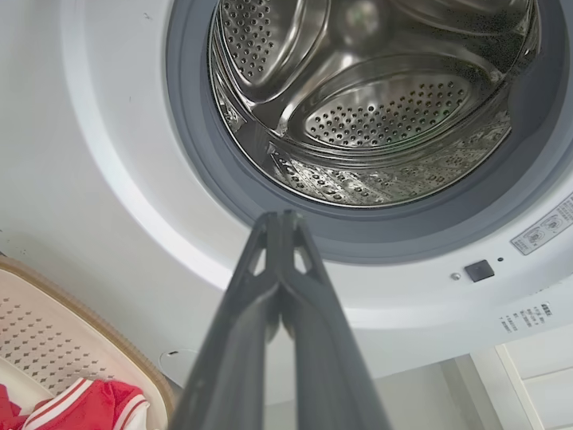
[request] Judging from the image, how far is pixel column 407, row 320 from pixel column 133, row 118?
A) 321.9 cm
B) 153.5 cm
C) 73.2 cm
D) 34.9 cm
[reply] D) 34.9 cm
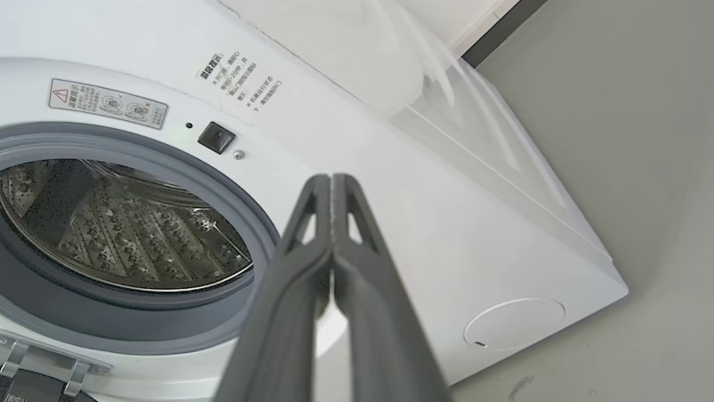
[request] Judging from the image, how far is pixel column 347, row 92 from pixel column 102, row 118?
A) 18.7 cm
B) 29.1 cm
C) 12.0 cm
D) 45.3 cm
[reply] A) 18.7 cm
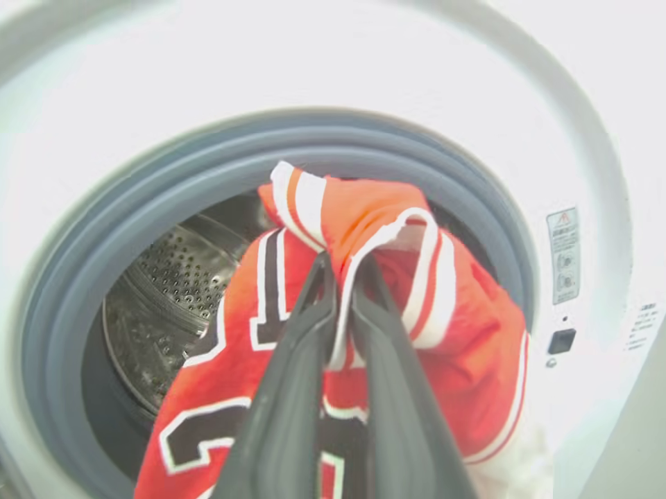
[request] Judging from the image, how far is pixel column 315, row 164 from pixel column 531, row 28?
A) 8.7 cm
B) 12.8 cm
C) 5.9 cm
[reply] B) 12.8 cm
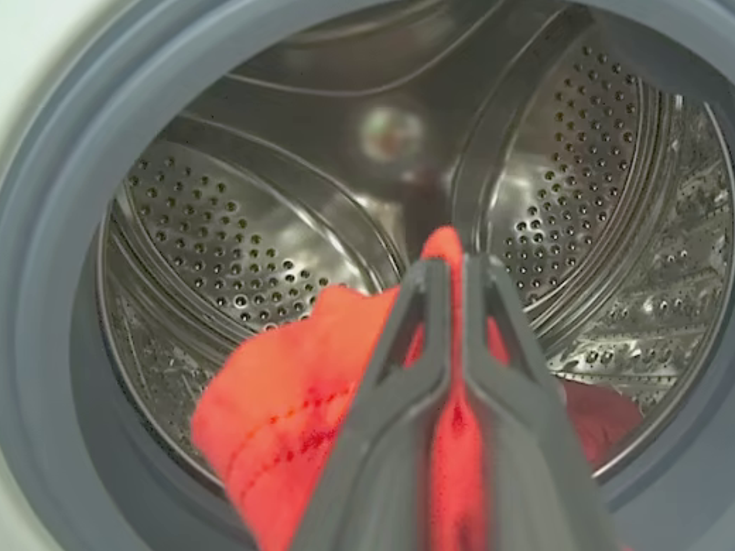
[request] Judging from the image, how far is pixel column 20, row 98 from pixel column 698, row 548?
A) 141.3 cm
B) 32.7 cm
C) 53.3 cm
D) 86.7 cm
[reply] B) 32.7 cm
